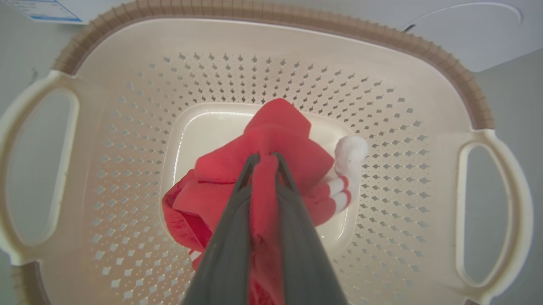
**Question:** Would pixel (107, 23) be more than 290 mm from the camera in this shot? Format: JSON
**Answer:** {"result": false}

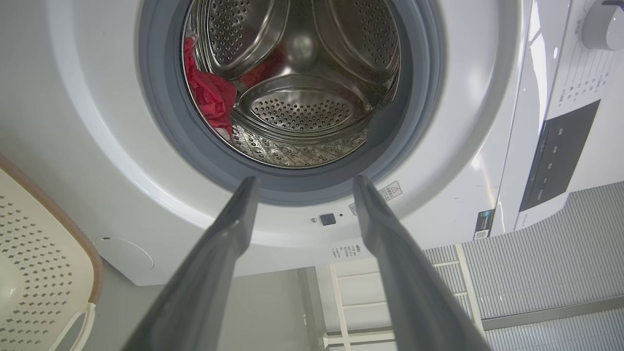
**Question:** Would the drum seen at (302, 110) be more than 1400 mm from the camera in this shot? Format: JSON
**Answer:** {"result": false}

